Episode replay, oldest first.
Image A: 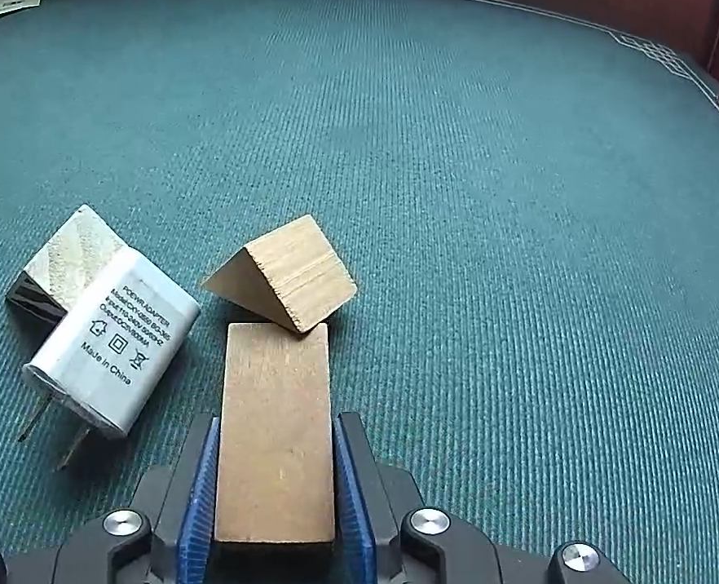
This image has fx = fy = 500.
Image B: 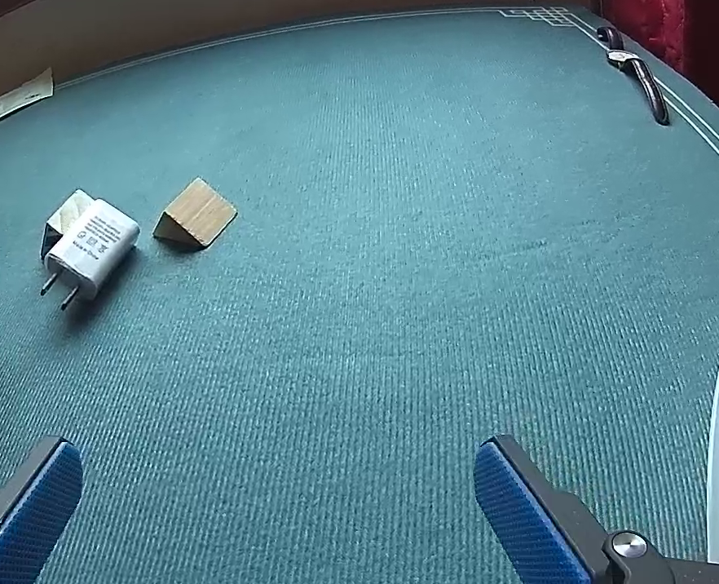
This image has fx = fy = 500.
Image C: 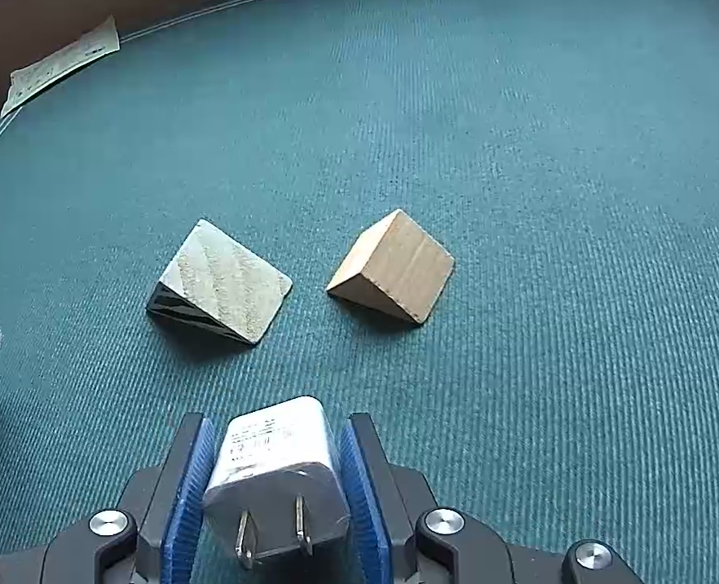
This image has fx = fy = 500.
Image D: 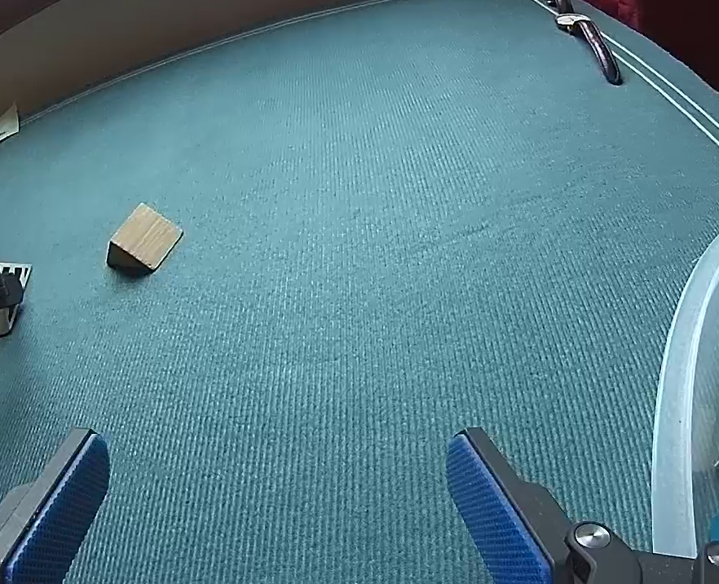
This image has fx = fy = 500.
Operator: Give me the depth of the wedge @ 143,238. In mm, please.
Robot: Estimated at 237 mm.
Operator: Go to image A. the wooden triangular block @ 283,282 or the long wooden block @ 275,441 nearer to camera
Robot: The long wooden block, it seems.
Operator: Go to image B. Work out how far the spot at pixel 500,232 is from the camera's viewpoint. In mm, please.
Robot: Close to 220 mm.
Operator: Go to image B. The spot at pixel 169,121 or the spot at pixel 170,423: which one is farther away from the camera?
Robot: It would be the spot at pixel 169,121.
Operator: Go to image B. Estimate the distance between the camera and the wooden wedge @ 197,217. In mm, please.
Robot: Roughly 237 mm from the viewpoint.
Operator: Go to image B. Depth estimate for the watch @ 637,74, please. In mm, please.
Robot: 305 mm, roughly.
